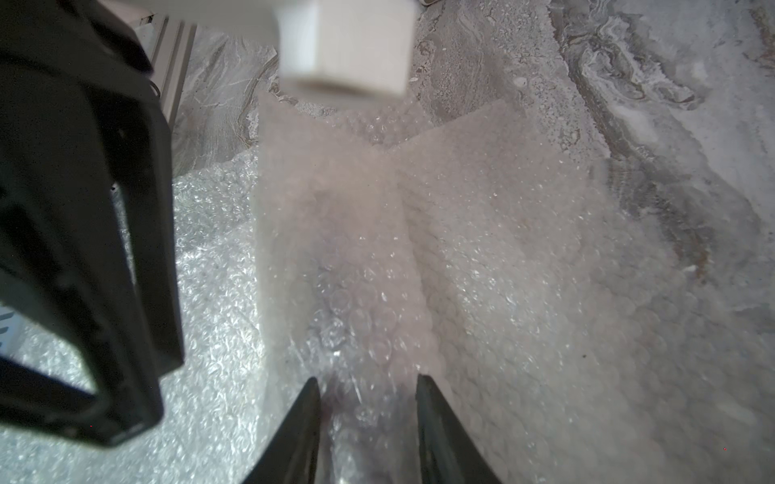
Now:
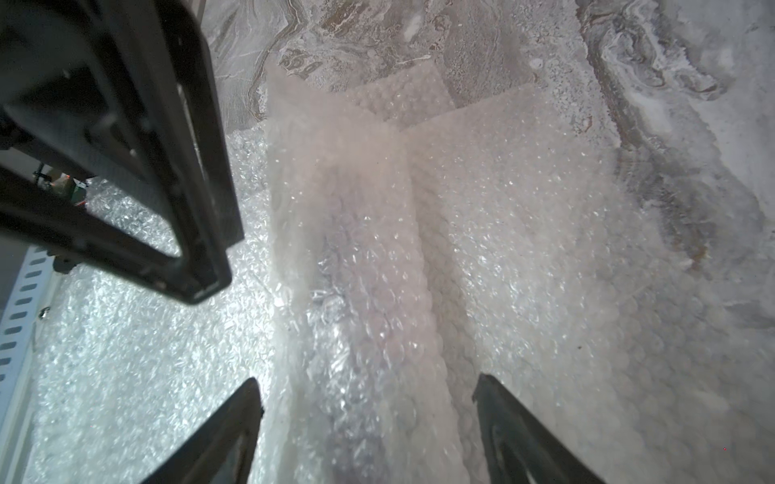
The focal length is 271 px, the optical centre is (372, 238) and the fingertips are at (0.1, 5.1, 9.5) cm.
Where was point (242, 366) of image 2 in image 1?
[229, 414]
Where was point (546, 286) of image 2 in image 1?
[542, 295]
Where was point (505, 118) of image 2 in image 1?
[482, 133]
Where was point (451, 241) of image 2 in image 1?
[442, 257]
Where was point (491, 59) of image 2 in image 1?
[477, 80]
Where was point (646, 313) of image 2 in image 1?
[647, 316]
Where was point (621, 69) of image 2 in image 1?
[602, 84]
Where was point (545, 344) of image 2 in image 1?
[549, 356]
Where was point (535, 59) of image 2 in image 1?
[519, 78]
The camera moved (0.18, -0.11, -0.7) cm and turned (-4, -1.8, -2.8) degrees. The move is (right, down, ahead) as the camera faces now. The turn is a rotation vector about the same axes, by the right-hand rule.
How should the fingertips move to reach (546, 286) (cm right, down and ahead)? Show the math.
In image 1: (542, 295)
Lens distortion: small
Without the rotation = (542, 295) rotated by (4, 1.8, 2.8) degrees = (549, 285)
Shift in x = 549 - 546 = 3 px, too small to triangulate
Depth: about 15.3 cm
Right of the camera: about 9.8 cm
Down from the camera: about 2.5 cm
Offset = (right, down, depth) - fingertips = (9.8, 2.5, 15.3) - (0.1, 5.1, 9.5) = (9.7, -2.6, 5.8) cm
Between the fingers? no
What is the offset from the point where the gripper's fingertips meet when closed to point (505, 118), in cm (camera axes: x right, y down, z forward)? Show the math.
In image 1: (482, 133)
Lens distortion: small
Without the rotation = (482, 133) rotated by (4, 1.8, 2.8) degrees = (501, 115)
Shift in x = 501 - 505 = -4 px, too small to triangulate
Depth: about 19.8 cm
Right of the camera: about 9.7 cm
Down from the camera: about -8.2 cm
Offset = (right, down, depth) - fingertips = (9.7, -8.2, 19.8) - (0.1, 5.1, 9.5) = (9.6, -13.3, 10.3) cm
Between the fingers? no
